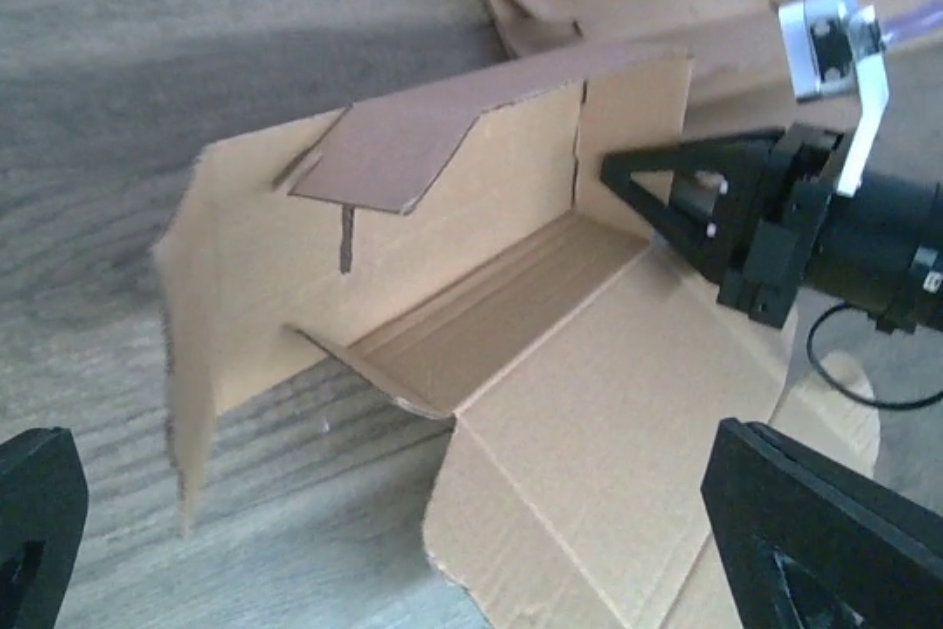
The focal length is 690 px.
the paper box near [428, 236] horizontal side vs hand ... right
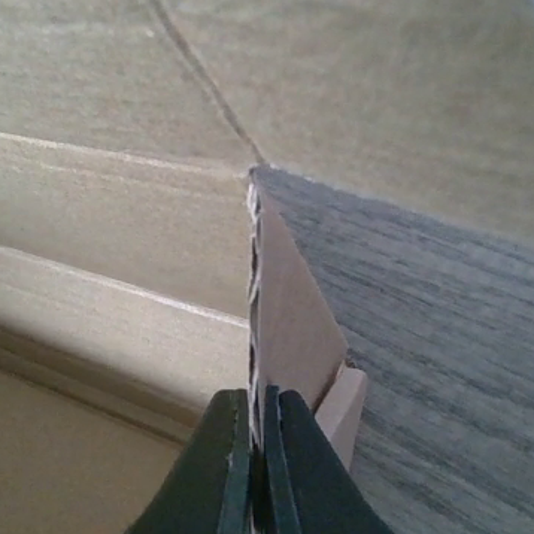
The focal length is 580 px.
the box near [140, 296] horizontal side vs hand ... left
